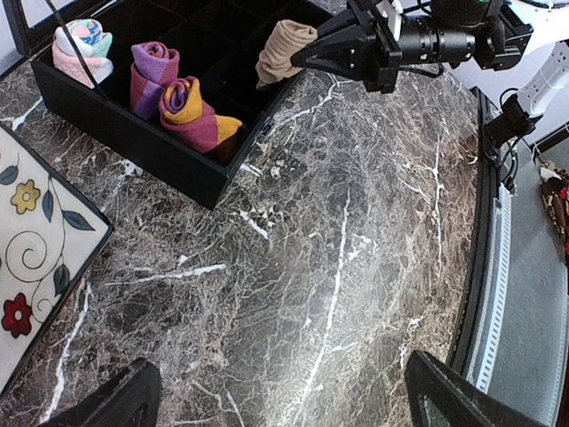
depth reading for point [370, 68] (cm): 28
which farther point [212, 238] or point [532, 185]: point [532, 185]
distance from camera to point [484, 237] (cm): 46
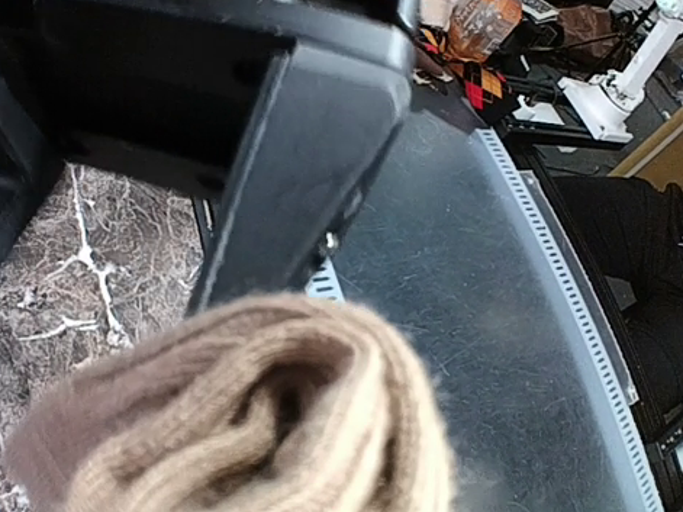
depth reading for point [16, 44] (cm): 9
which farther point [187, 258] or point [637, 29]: point [637, 29]
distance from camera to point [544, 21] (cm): 260
